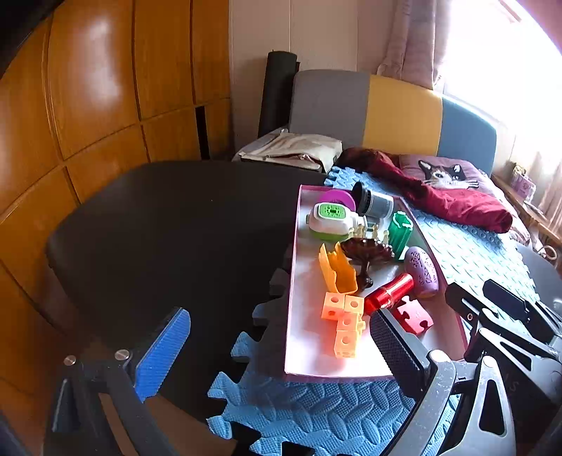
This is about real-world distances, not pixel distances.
spatial distance the point at (277,126) to the point at (135,238): 992 millimetres
foreground pick, the point at (277,126) vs the point at (155,165): the point at (155,165)
spatial distance the point at (426,300) to the point at (155,165): 825 millimetres
depth order the point at (396,253) vs the point at (227,351) - farther: the point at (396,253)
nearer the camera, the point at (426,300) or the point at (94,247): the point at (426,300)
the point at (135,238) range from camera: 330 millimetres
direct distance the point at (227,351)–the point at (94,247): 357 millimetres
